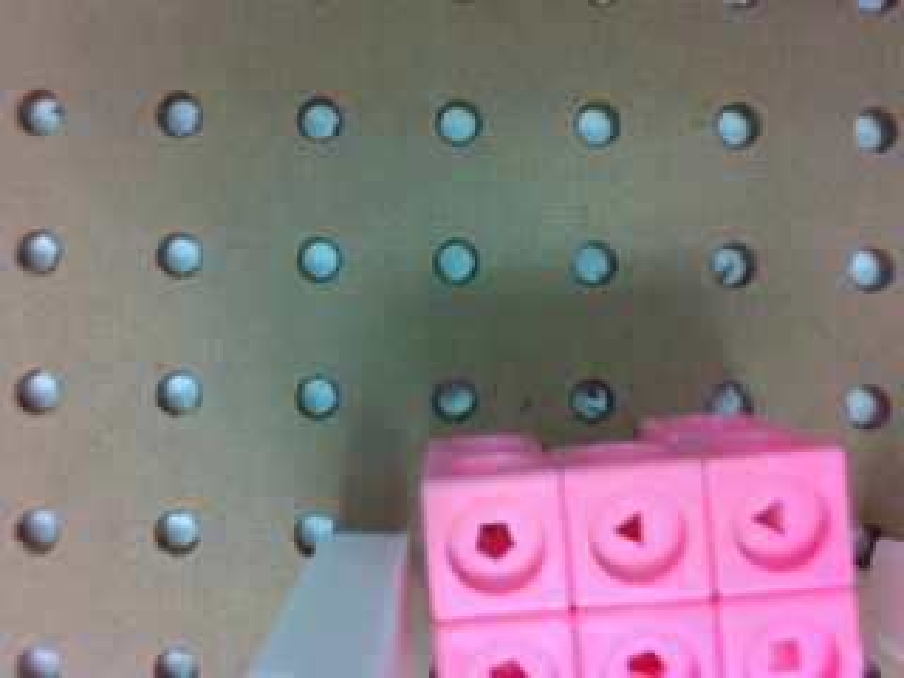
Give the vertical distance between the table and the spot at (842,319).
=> Measured up from the table, the spot at (842,319) is at 0.0cm.
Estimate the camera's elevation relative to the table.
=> The lens's height over the table is 15.9cm.
